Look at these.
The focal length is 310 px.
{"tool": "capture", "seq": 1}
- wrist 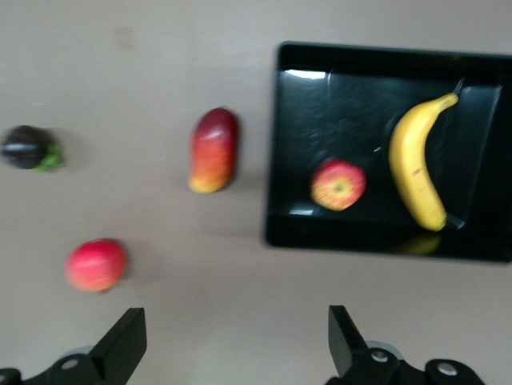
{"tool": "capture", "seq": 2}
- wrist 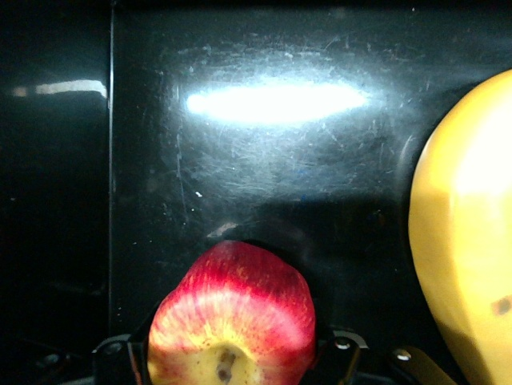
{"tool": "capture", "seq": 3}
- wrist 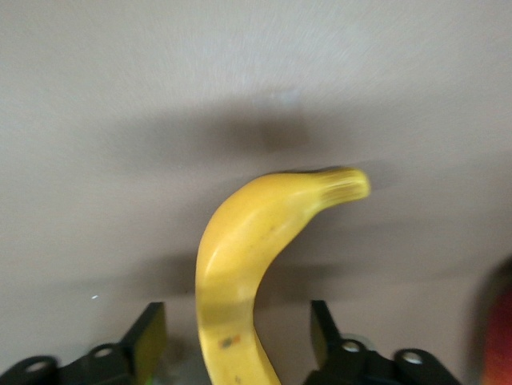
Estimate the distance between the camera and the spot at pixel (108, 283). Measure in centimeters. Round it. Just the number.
20

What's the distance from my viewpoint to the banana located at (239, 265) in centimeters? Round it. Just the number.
15

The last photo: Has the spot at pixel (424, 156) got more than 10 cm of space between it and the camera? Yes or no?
Yes

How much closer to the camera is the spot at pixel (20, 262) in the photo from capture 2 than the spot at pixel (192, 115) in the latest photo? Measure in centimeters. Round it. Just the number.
3

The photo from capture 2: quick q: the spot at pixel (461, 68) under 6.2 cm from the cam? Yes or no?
No

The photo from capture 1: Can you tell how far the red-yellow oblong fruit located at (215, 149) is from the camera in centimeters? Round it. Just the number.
41

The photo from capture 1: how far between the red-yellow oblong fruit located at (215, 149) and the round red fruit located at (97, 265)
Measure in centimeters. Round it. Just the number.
25

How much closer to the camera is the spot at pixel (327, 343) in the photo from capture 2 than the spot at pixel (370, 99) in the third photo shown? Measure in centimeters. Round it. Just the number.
4

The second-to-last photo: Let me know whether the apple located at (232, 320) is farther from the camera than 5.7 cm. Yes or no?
Yes

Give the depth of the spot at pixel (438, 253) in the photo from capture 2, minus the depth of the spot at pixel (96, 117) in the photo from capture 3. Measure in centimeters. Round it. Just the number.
-4

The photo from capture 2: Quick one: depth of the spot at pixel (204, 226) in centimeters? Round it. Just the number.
17

